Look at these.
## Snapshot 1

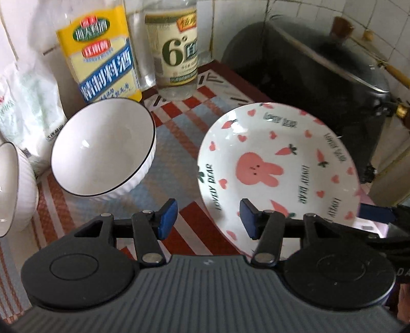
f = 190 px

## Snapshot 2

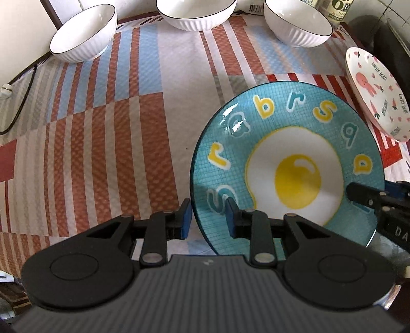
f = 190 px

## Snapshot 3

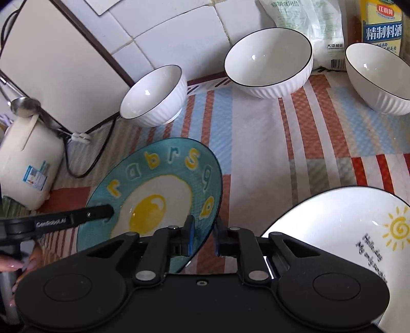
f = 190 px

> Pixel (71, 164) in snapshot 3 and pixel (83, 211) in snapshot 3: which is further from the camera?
That's pixel (71, 164) in snapshot 3.
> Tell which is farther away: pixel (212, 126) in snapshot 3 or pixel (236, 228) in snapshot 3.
Pixel (212, 126) in snapshot 3 is the farther one.
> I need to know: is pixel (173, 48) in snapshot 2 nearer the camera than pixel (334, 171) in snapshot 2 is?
no
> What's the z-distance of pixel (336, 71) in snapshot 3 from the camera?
The depth is 200 mm.
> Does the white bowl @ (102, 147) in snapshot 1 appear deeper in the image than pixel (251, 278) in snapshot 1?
yes
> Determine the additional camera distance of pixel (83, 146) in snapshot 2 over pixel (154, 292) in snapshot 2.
My estimate is 160 mm.
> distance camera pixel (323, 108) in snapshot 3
Maybe 192 mm.
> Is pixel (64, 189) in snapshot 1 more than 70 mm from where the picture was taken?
yes
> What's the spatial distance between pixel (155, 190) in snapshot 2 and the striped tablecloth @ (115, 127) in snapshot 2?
The distance is about 91 mm.
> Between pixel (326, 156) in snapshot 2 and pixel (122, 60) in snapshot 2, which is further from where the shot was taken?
Pixel (122, 60) in snapshot 2 is further.
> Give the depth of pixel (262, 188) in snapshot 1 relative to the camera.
Roughly 204 mm.
